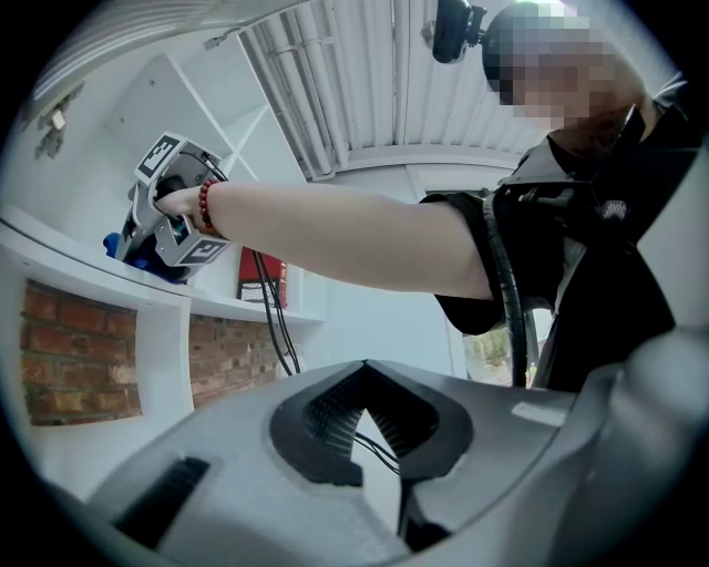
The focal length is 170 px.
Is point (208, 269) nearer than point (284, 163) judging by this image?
Yes

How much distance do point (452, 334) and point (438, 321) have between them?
141 mm

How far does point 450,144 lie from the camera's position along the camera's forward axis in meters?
1.44

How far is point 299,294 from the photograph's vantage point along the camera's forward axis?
1.982 feet

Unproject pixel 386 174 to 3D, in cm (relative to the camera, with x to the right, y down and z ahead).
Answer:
(27.2, -109.9, 154.0)

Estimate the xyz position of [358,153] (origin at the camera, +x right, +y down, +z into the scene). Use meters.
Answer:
(-0.012, -1.330, 1.491)

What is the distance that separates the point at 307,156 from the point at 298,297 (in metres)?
1.26

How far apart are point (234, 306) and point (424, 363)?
3.674ft

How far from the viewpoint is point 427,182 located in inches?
65.28

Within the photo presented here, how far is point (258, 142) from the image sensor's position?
0.48 meters

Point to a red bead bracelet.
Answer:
(204,208)

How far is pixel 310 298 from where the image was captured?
35.04 inches

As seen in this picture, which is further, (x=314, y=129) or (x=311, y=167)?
(x=311, y=167)

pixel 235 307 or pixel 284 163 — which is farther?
pixel 284 163

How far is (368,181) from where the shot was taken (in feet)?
5.04

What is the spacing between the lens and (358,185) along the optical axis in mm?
1530

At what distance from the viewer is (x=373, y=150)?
148.6 centimetres

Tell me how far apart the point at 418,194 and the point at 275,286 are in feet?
4.87
